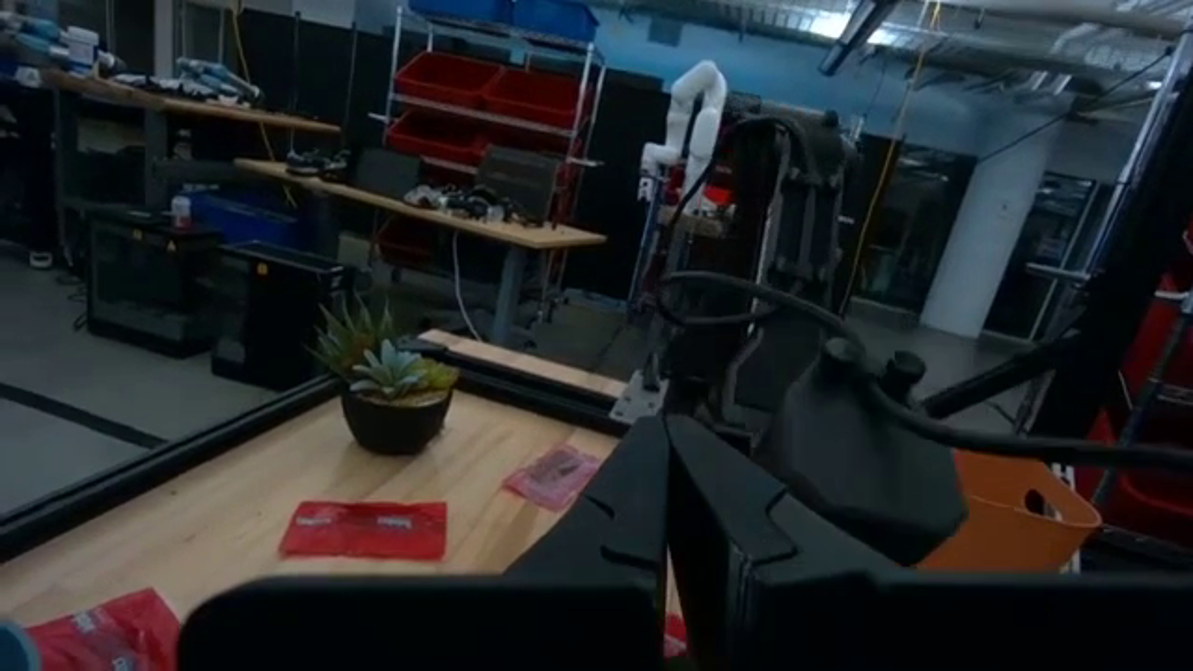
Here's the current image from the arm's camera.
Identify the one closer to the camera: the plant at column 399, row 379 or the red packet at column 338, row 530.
The red packet
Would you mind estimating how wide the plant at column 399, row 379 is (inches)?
Roughly 1.9 in
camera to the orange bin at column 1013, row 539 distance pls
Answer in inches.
Roughly 17.5 in
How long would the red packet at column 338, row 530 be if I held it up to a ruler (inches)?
Roughly 4.4 in
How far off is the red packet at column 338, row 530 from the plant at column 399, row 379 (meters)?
Roughly 0.135 m
